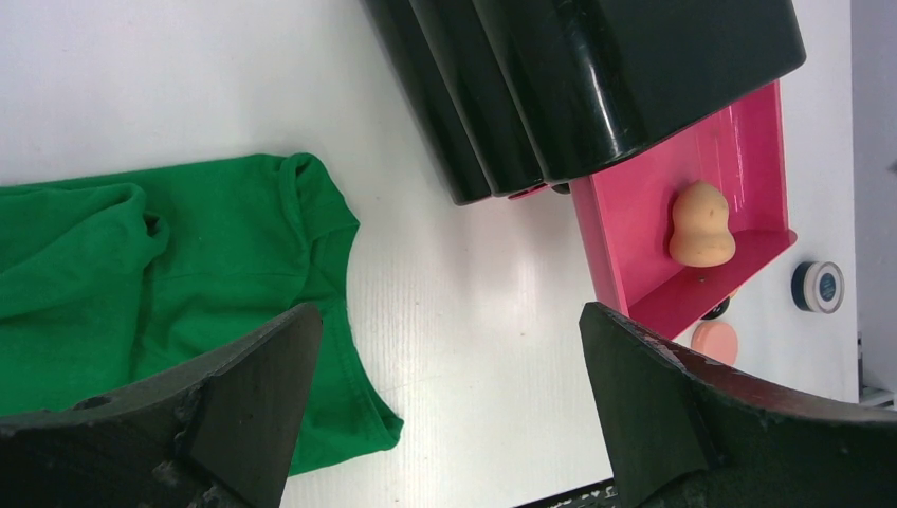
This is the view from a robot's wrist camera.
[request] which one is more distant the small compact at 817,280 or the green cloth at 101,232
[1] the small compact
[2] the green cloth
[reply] 1
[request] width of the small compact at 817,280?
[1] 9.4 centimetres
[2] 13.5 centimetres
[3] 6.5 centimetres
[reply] 3
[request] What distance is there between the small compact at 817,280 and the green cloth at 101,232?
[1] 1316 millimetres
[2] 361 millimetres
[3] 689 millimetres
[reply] 3
